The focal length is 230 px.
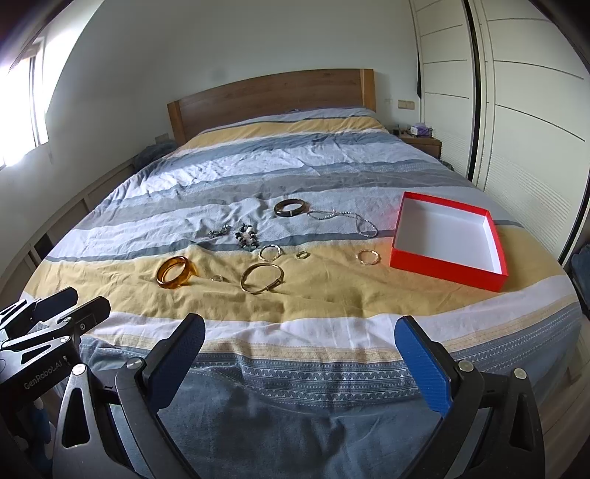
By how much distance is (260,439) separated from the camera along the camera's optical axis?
15.2 centimetres

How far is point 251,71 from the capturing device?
1452mm

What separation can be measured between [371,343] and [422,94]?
7.474ft

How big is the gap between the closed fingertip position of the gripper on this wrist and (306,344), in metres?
0.136

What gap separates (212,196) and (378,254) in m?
0.502

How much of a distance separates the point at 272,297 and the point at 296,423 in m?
0.179

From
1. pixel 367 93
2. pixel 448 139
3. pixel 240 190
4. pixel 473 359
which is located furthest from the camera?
pixel 367 93

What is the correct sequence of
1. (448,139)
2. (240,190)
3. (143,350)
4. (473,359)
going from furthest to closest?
(448,139), (240,190), (143,350), (473,359)

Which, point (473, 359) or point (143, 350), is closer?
point (473, 359)

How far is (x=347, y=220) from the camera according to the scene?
44.7 cm

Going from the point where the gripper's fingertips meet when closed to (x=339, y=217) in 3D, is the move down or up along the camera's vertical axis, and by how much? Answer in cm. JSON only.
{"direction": "up", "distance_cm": 10.4}

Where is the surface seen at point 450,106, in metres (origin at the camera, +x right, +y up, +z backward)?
(1.149, 1.106, -1.193)

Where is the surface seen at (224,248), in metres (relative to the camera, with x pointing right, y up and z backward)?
(-0.148, 0.005, -0.429)

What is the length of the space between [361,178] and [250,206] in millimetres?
313

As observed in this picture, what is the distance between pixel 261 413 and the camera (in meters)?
0.178

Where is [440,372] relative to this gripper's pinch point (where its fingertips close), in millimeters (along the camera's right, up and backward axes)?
(48, -6, 69)

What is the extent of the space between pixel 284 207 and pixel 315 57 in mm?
1752

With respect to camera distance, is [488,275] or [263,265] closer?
[488,275]

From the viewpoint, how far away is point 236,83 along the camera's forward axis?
1490 mm

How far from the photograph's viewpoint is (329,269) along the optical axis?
13.60 inches

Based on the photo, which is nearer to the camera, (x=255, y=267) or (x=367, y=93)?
(x=255, y=267)

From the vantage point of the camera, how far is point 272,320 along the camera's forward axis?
291mm

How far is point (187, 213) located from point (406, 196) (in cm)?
55.8

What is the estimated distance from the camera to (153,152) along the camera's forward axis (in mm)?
1620

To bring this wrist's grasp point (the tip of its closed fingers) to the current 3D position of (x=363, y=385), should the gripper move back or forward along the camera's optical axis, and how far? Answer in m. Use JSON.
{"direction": "forward", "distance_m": 0.070}

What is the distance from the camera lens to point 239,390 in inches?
7.68

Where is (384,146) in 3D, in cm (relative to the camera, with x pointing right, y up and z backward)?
(39.4, 49.2, -93.7)
